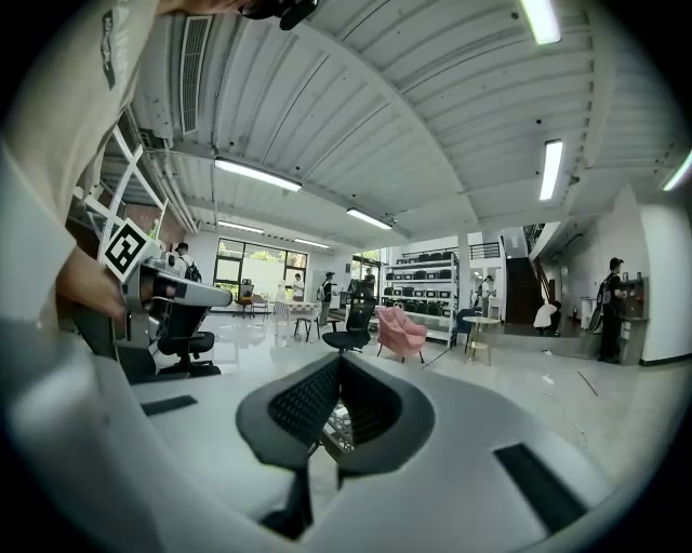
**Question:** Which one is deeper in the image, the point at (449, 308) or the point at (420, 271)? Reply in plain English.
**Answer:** The point at (420, 271) is farther.

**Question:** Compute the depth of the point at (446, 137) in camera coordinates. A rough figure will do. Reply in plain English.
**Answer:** It's 1.4 meters away.

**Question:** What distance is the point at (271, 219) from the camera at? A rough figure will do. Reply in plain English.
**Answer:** Roughly 4.0 meters from the viewpoint.

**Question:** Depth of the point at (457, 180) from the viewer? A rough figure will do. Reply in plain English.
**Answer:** Estimated at 1.9 meters.

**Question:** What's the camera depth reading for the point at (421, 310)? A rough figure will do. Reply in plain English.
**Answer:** I'd estimate 3.7 meters.

